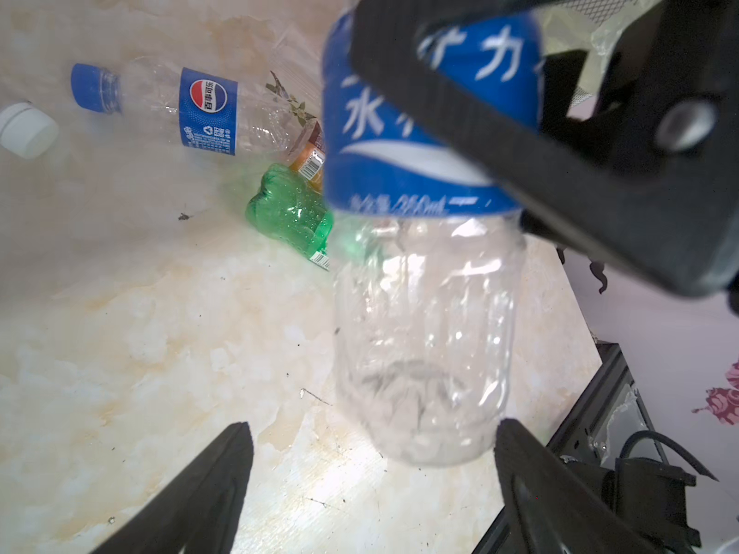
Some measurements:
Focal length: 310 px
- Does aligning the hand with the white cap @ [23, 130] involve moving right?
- no
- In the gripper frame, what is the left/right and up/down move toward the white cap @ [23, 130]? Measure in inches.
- To center the white cap @ [23, 130] on the tool axis, the gripper moves 9 inches left and 3 inches up.
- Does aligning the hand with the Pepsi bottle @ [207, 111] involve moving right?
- no
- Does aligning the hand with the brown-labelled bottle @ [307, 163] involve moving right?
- no
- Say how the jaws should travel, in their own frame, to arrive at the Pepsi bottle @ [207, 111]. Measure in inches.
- It's 5 inches left, 3 inches up and 8 inches forward.
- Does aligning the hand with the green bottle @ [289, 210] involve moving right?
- no
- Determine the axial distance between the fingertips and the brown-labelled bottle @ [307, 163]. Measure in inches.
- About 9 inches along the axis.
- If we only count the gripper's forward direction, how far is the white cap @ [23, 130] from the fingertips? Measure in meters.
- 0.16 meters along the approach axis.
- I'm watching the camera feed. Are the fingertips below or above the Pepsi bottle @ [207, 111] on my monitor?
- In the shot, the fingertips are below the Pepsi bottle @ [207, 111].
